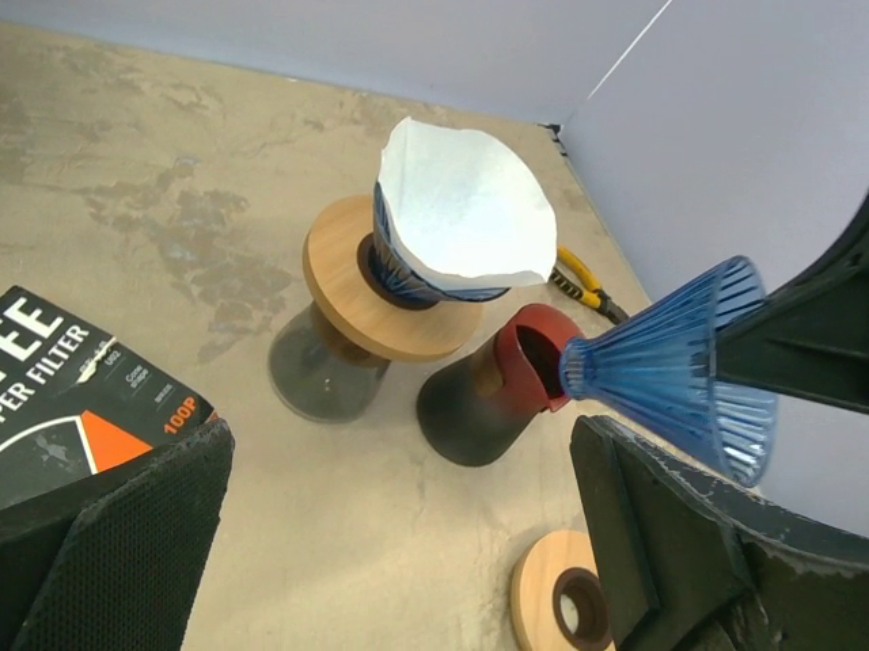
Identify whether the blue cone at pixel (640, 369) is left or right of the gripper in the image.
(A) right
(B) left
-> A
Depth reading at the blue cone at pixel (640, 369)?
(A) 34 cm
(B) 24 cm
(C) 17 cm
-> B
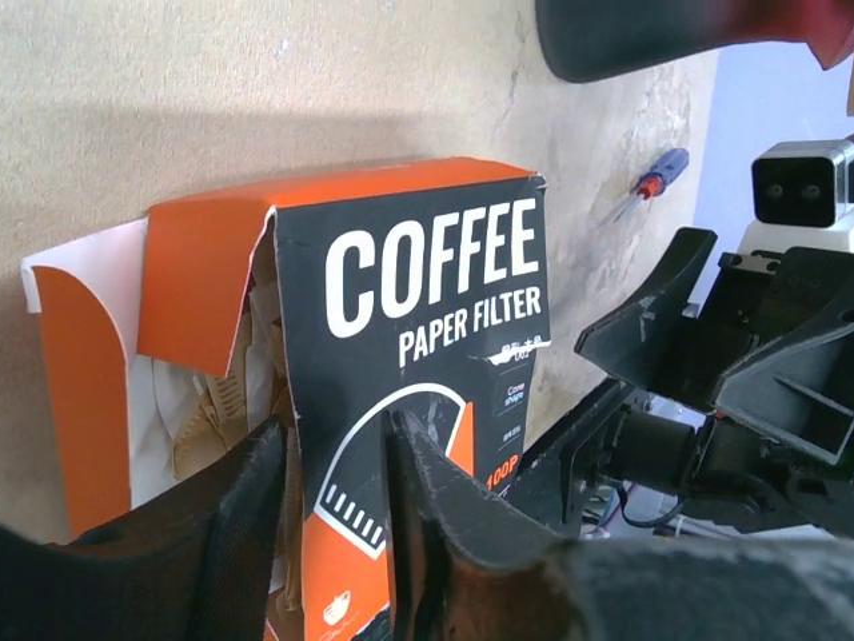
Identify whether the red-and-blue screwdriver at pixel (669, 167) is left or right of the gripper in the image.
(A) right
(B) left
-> A
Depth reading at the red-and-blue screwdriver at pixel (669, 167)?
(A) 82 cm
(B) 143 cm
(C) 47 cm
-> C
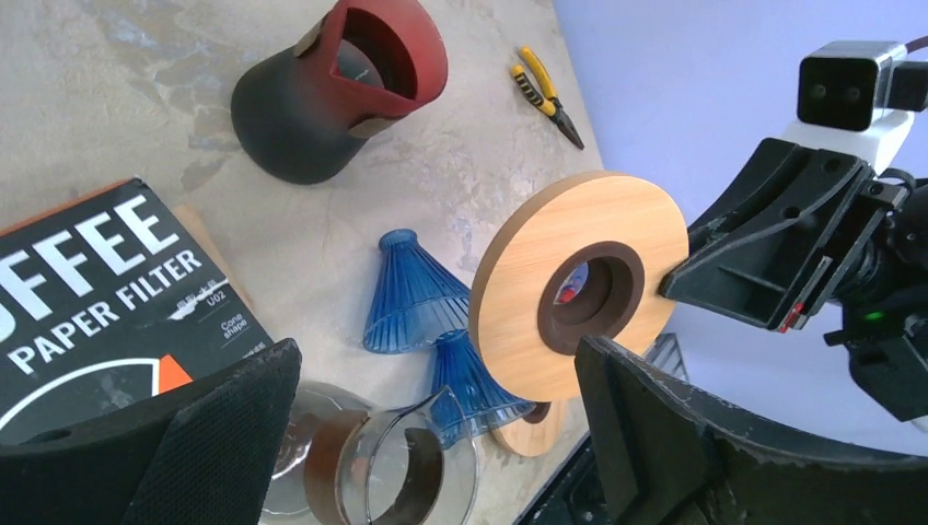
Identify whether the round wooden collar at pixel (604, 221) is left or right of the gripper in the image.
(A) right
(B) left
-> A
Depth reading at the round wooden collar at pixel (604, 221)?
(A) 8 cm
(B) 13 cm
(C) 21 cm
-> C
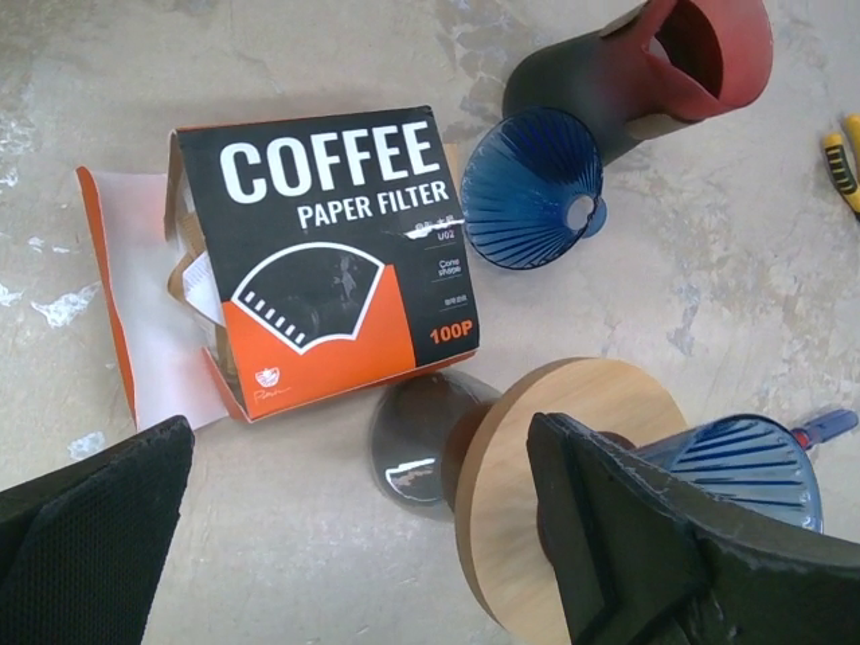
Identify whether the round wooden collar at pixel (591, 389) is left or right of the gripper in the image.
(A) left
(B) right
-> B
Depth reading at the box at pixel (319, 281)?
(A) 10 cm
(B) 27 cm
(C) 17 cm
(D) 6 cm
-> B
